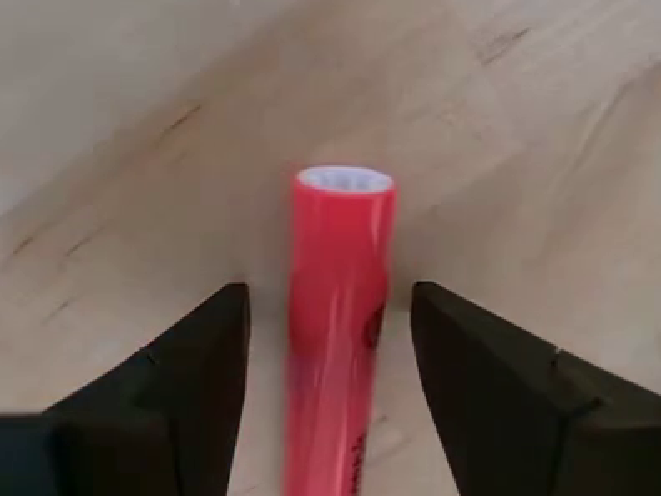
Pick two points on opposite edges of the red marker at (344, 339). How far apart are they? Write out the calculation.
Physical span ≈ 1.6 cm
Endpoints: (289, 338), (376, 341)
Span in pixels = sqrt((376 - 289)^2 + (341 - 338)^2) = 87 px
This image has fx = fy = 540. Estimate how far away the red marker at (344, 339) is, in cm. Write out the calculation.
Distance = focal length * physical span / span in pixels = 540 * 1.6 / 87 = 9.9 cm
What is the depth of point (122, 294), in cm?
10.7
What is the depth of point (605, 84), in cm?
9.9
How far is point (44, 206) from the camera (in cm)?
9.9
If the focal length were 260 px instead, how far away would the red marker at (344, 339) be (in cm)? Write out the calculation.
Distance = focal length * physical span / span in pixels = 260 * 1.6 / 87 = 4.8 cm
